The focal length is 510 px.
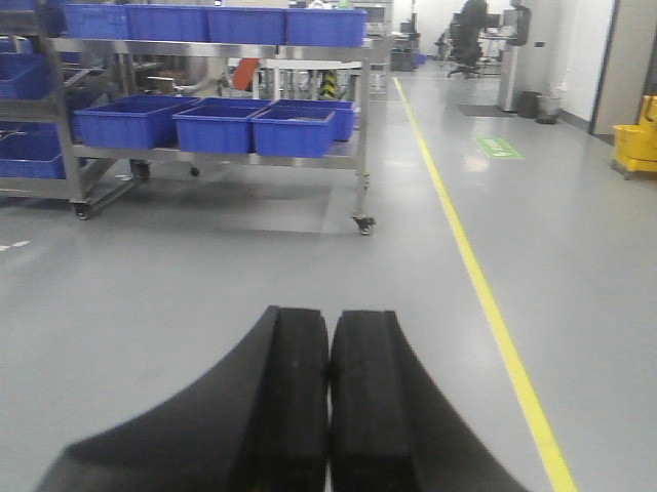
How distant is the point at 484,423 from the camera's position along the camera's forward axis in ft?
4.466

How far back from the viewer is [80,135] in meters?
2.451

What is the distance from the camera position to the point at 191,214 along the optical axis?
8.784ft

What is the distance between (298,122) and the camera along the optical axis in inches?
88.80

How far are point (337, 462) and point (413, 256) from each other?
221.6cm

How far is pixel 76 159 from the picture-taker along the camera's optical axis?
2493 mm

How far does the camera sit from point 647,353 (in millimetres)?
1643

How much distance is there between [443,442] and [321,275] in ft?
6.642

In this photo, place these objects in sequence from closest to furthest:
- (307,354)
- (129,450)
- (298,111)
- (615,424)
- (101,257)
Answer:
(129,450) → (307,354) → (615,424) → (101,257) → (298,111)

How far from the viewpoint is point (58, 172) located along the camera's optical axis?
2632 mm

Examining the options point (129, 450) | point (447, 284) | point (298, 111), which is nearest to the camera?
point (129, 450)

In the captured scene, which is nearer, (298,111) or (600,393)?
(600,393)

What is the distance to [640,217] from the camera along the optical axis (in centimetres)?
267.1

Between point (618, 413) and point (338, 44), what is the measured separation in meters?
1.708

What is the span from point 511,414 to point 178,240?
5.350 ft

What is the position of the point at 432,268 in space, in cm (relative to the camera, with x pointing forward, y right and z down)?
(215.9, 49.3, 19.0)

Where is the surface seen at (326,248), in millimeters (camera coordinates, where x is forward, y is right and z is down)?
(2323, 45, 115)

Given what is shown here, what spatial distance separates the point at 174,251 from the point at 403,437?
2.320 m

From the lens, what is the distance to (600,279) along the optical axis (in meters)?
2.074

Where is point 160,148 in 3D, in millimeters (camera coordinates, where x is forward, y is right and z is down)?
(2450, -758, -367)

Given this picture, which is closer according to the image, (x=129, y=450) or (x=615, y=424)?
(x=129, y=450)

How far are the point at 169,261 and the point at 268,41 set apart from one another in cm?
106.7

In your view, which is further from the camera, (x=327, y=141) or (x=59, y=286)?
(x=327, y=141)
